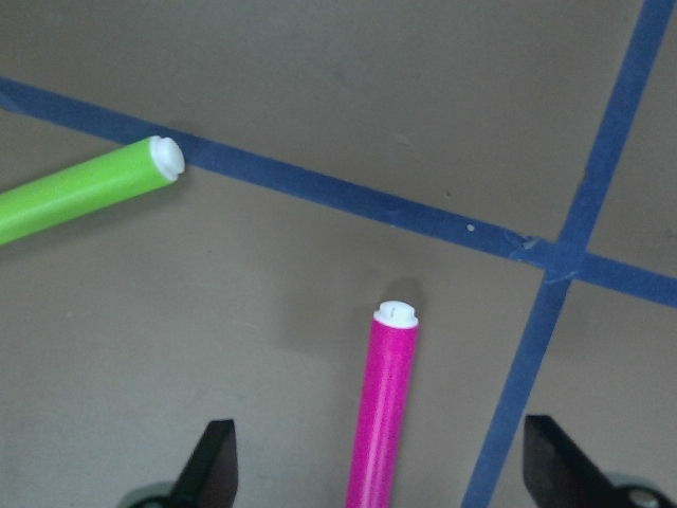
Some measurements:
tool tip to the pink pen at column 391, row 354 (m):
0.025
